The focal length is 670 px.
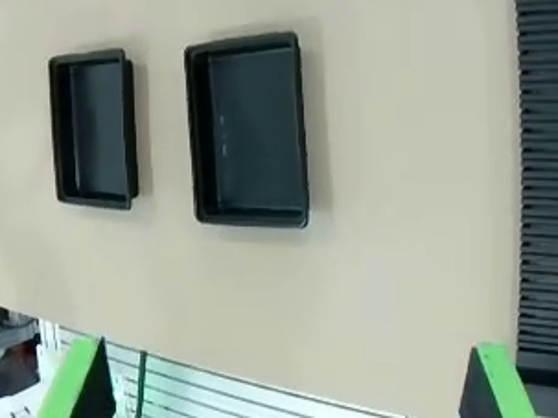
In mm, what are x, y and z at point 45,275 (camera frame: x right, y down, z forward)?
(-345, 100, 929)

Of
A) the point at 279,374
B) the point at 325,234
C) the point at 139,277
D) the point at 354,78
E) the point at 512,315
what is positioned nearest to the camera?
the point at 512,315

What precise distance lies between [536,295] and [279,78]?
0.328 metres

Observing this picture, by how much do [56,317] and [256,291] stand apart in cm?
37.9

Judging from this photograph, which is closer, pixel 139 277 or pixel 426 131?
pixel 426 131

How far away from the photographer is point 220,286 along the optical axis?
0.747m

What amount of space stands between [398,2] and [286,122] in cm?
16.9

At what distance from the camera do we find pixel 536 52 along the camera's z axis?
498 millimetres

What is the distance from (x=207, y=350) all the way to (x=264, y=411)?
206 mm

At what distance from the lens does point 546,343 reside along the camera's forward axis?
1.750 feet

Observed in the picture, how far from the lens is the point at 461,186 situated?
0.575 m

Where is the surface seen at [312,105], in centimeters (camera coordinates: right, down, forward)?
(3.3, -10.1, 64.2)

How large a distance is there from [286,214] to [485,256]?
7.96 inches

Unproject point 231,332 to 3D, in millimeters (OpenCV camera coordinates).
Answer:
(-55, 143, 752)

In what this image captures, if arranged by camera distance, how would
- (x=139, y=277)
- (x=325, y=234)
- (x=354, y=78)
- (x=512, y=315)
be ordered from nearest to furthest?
(x=512, y=315) → (x=354, y=78) → (x=325, y=234) → (x=139, y=277)

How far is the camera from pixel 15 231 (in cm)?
95.5

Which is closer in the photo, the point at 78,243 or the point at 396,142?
the point at 396,142

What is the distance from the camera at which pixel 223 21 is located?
0.680 m

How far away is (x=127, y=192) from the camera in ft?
2.522

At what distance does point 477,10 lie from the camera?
1.759 ft

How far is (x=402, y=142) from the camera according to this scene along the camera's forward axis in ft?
1.967

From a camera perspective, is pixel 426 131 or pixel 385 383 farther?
pixel 385 383

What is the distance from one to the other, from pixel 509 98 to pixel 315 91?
192 mm
